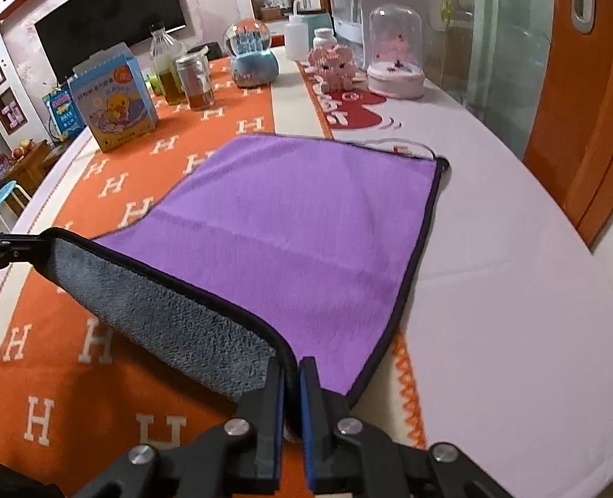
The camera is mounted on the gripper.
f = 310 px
1. Range to the spot at (x=253, y=477)?
5.9 centimeters
2. Would you say the spot at (x=370, y=128) lies more than 20 centimeters from where the camera is? Write 1 for yes and 0 for no.
1
3. Which is nearer to us in this shot, the spot at (x=252, y=292) or the spot at (x=390, y=401)?
the spot at (x=390, y=401)
4. Does the spot at (x=218, y=483) appear closer to the camera than the spot at (x=90, y=440) in this picture? Write 1 for yes and 0 for no.
1
5. Does the spot at (x=202, y=197) sit beyond the 80 centimeters mark from the camera? Write 1 for yes and 0 for no.
0
